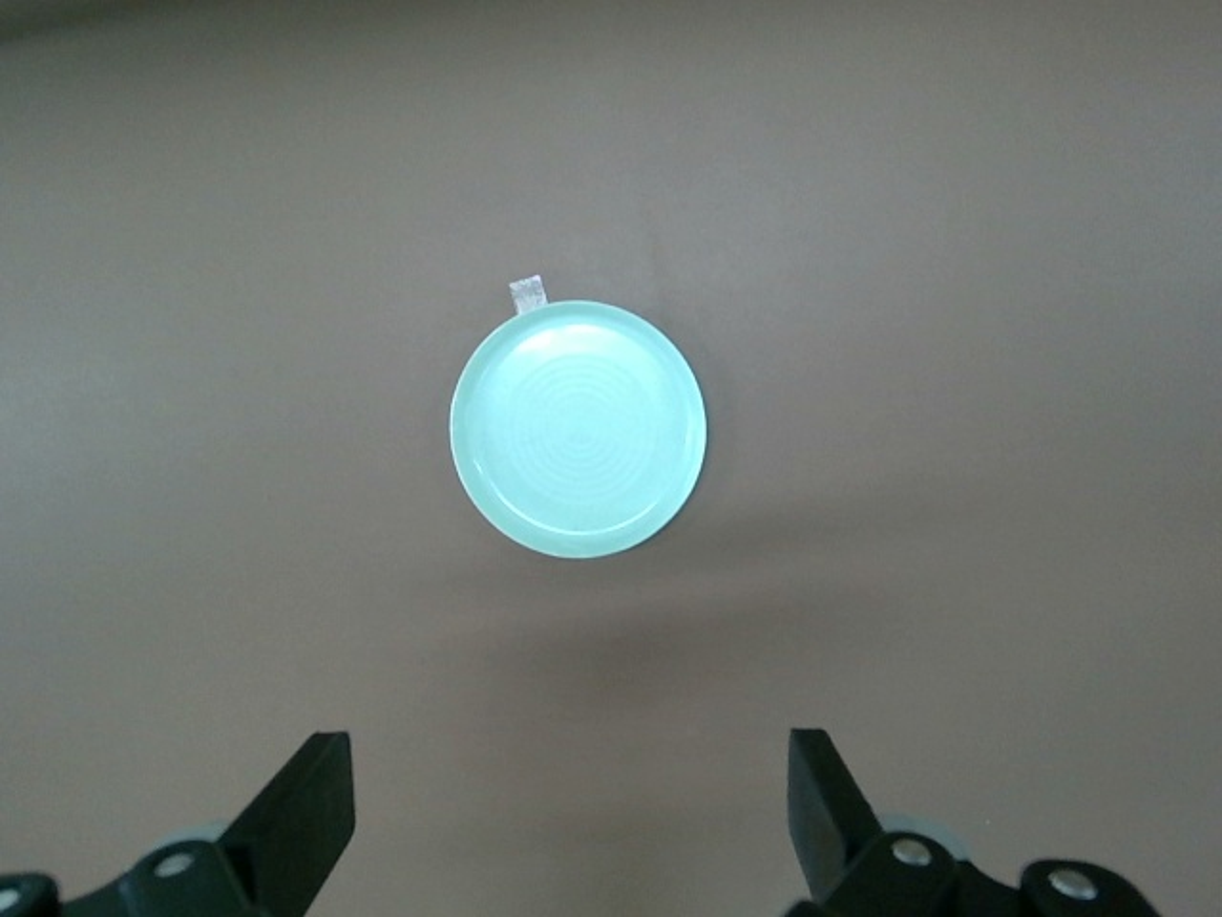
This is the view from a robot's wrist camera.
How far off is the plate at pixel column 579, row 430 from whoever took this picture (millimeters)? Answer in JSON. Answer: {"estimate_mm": 541}
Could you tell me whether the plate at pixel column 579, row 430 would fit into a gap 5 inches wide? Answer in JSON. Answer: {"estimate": false}
